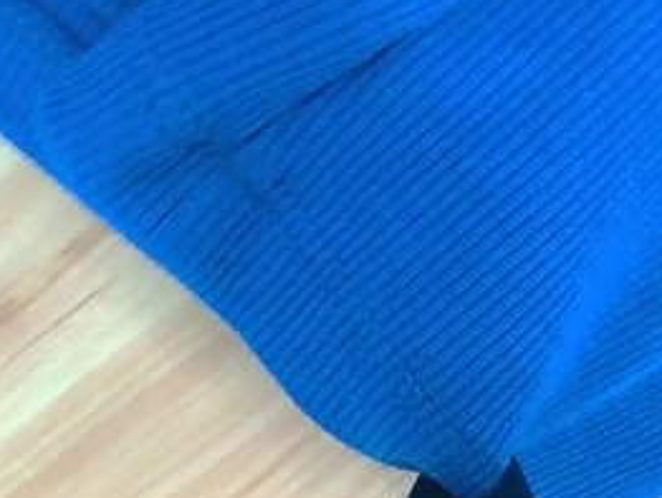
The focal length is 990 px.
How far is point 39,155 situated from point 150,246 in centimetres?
1.8

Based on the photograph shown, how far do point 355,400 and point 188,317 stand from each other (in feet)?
0.114

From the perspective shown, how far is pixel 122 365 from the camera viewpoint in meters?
0.161

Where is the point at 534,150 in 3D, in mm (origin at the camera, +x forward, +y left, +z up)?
(120, -25, 12)

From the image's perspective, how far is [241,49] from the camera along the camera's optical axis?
0.119m

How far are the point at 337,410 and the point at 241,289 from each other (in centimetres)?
2.1

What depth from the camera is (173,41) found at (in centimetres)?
12.0

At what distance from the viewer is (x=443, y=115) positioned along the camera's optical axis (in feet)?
0.395

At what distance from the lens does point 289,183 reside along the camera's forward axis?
127 mm

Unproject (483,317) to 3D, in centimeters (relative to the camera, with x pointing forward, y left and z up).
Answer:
(12.5, -2.0, -0.9)

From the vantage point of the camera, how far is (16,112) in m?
0.132

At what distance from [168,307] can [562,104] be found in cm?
6.8

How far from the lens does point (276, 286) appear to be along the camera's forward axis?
131 mm

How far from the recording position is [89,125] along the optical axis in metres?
0.126

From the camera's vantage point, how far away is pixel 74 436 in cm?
17.0

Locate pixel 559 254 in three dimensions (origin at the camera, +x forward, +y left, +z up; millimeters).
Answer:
(122, -29, -1)

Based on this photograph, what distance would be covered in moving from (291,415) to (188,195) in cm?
4.7

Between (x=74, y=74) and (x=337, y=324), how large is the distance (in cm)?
4.4
